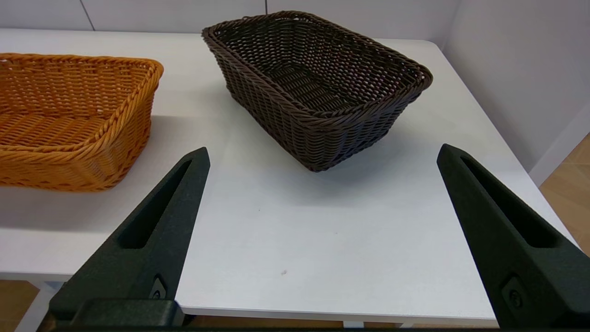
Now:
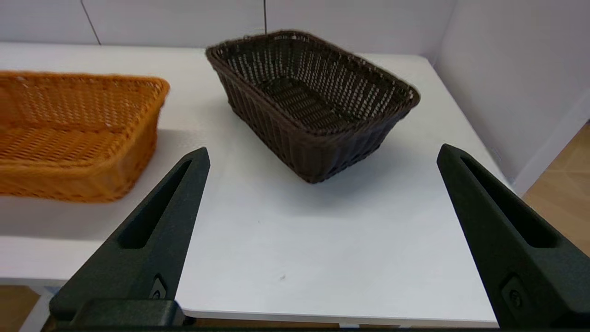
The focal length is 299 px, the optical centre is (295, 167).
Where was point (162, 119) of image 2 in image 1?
[156, 104]
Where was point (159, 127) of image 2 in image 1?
[153, 113]
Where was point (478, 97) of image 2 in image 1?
[491, 82]
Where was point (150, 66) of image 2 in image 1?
[145, 52]
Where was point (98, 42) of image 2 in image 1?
[93, 28]
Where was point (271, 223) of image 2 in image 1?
[272, 214]
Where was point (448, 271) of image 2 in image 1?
[464, 265]
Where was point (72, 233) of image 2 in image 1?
[58, 224]
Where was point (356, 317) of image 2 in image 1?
[365, 315]
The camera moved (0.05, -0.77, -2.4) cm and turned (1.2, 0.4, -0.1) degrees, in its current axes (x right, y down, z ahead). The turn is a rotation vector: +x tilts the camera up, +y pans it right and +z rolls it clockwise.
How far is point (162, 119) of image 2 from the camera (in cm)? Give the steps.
Same point in image 1: (156, 104)
Lens distortion: small
With the camera's turn undone = (156, 104) rotated by (-1.2, -0.4, 0.1) degrees = (154, 110)
Shift in y = 110 - 119 = -9 px, too small to triangulate
Depth by eye: about 46.6 cm
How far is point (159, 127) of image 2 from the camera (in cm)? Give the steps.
Same point in image 1: (153, 113)
Lens distortion: small
With the camera's turn undone = (153, 113) rotated by (-1.2, -0.4, 0.1) degrees = (151, 119)
Shift in x = 151 - 159 = -8 px, too small to triangulate
Depth by eye: about 45.0 cm
